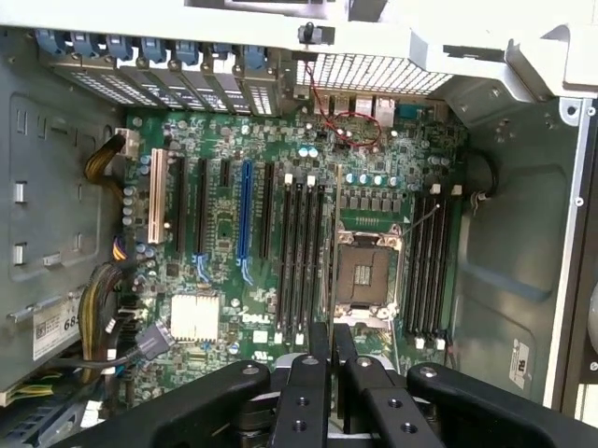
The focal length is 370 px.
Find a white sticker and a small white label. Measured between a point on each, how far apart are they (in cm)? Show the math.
White sticker: pixel (53, 329), depth ≈ 27.0 cm
Small white label: pixel (516, 362), depth ≈ 26.3 cm
Gap in the image plane ≈ 34.0 cm
Depth gap = 27.0 - 26.3 = 0.7 cm
Distance = √(gap in the image plane² + depth gap²) = √(34.0² + 0.7²) = 34.0 cm
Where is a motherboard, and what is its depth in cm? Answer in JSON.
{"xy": [281, 253], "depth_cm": 35.1}
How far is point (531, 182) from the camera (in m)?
0.257
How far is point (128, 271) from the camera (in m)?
0.292
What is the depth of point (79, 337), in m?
0.307
